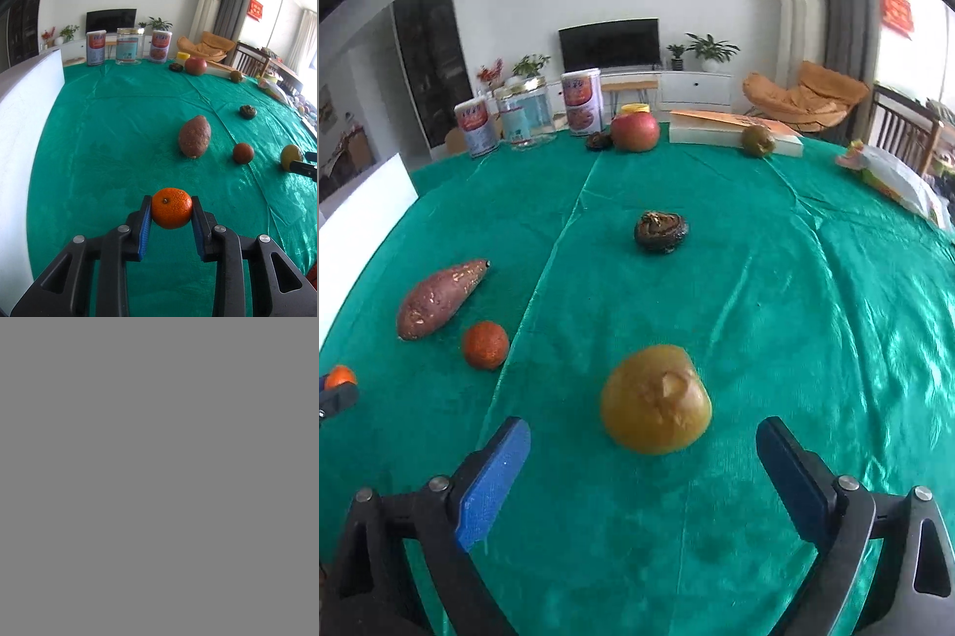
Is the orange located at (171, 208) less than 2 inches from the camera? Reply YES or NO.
NO
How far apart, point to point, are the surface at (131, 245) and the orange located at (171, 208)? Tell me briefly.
Around 1.6 inches.
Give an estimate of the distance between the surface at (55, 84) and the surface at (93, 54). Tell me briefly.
Roughly 8.0 inches in a straight line.
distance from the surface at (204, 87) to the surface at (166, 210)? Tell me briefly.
Around 14.2 inches.
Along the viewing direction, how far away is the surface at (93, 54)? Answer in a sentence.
It's 13.9 inches away.
